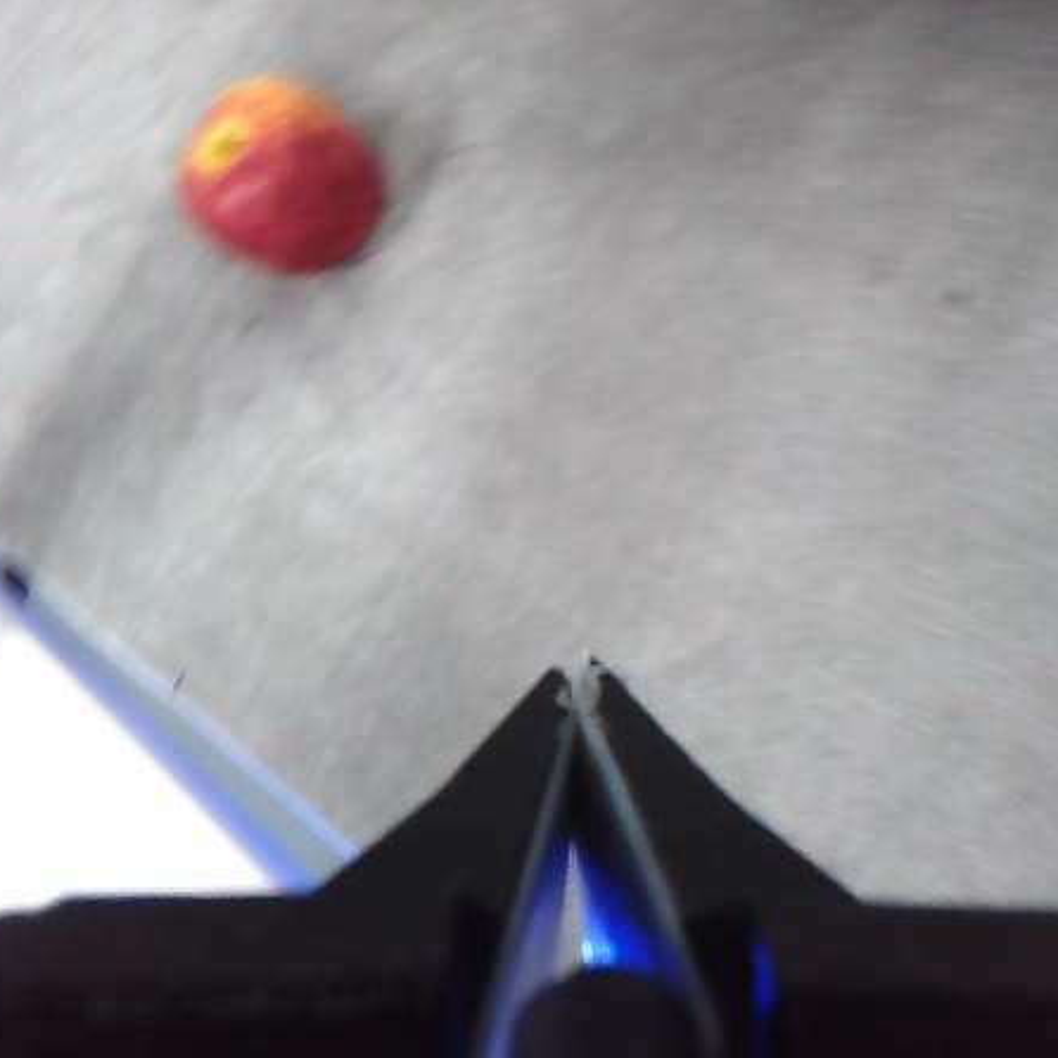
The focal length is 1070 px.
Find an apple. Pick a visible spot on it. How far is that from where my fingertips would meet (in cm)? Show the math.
Where the fingertips would meet: pixel (589, 691), depth ≈ 13.4 cm
Apple: pixel (281, 171), depth ≈ 40.2 cm
Ahead = object depth − fingertip depth = 40.2 − 13.4 = 26.8 cm
Right of the fingertips ≈ -11.6 cm
Down from the fingertips ≈ -14.4 cm
Straight-line distance = √(ahead² + right² + down²) = √(26.8² + (-11.6)² + (-14.4)²) = 32.6 cm
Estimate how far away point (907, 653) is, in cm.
30.7
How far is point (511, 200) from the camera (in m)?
0.421
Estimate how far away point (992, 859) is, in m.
0.284
